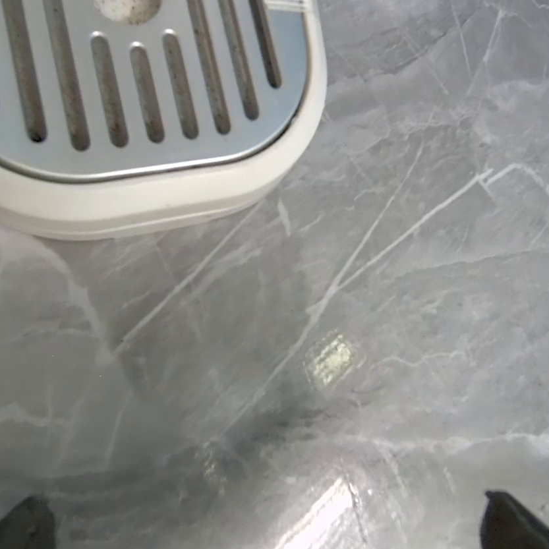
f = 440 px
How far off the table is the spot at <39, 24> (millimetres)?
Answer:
24
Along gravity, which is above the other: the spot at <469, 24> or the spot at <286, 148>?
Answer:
spot at <286, 148>
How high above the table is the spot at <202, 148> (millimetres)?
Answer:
25
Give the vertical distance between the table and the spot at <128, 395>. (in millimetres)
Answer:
0
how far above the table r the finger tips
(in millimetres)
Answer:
38
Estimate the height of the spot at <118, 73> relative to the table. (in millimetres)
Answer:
25
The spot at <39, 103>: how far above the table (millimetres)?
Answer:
23
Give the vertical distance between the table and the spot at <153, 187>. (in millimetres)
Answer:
24
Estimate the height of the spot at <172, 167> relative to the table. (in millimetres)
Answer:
24
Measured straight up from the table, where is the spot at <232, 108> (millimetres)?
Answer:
25
